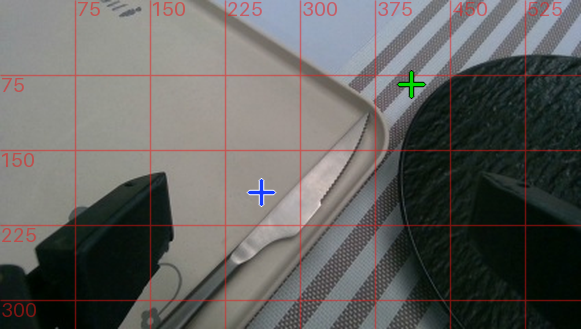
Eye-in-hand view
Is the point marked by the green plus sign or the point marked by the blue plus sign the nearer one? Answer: point marked by the blue plus sign
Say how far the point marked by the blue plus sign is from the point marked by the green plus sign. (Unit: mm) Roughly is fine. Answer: 139
